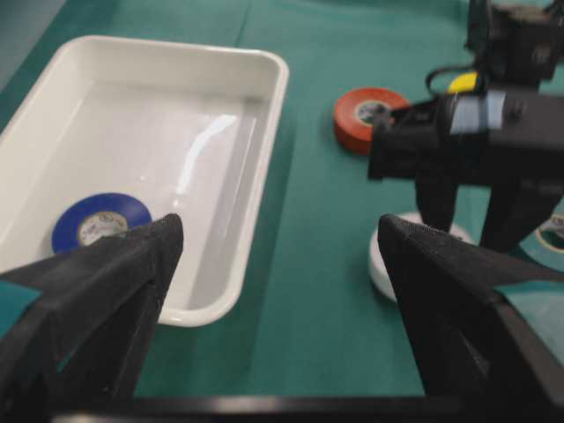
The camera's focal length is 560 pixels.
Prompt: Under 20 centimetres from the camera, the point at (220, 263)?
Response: nope

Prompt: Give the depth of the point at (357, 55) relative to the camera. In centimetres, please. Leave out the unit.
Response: 60

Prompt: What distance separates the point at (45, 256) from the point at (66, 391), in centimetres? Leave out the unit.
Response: 37

